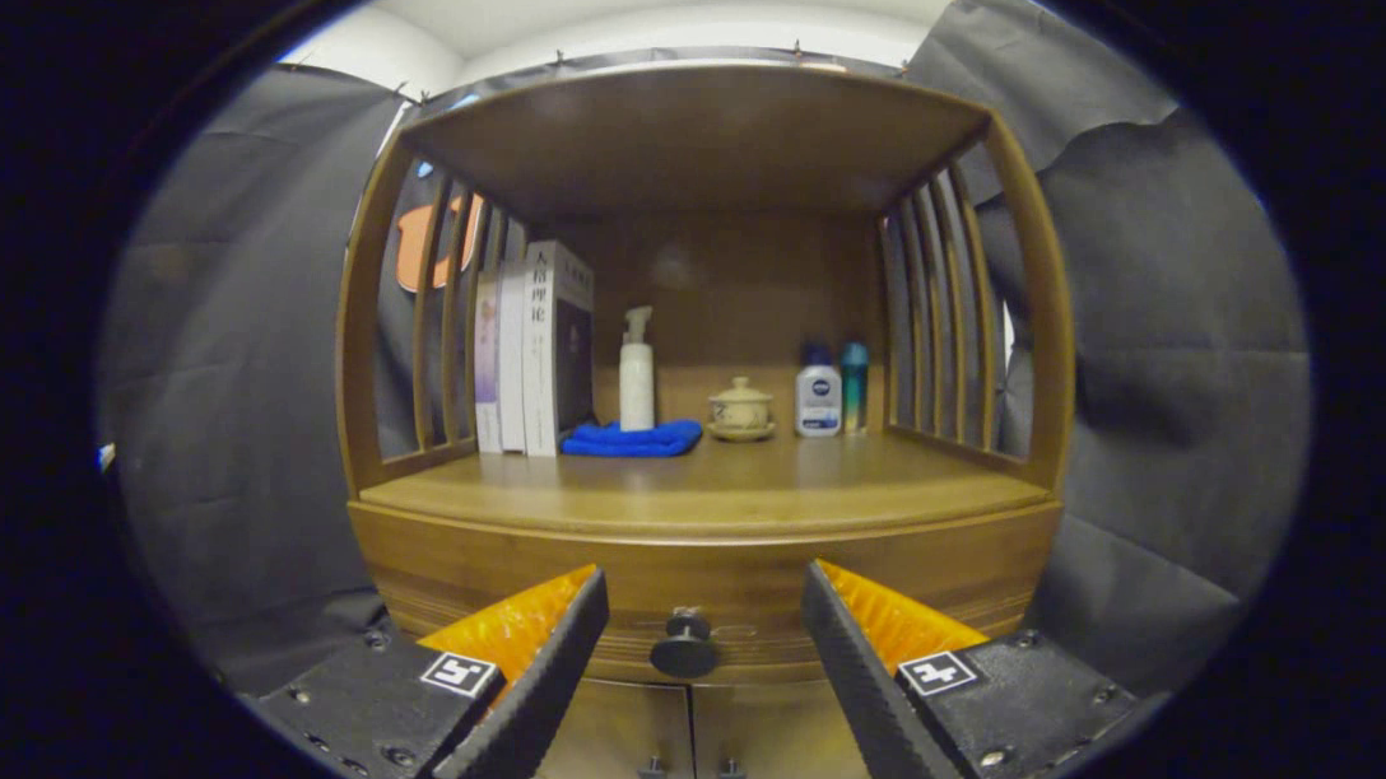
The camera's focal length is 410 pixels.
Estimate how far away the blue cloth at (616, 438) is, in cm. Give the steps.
Actual span ≈ 14.7 cm
Edges: (564, 438), (698, 438)
Span in pixels = 698 − 564 = 134 px
Depth = focal length × actual span / span in pixels = 410 × 14.7 / 134 = 45.0 cm
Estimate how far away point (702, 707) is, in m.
0.227
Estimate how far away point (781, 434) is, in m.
0.550
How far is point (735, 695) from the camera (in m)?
0.226
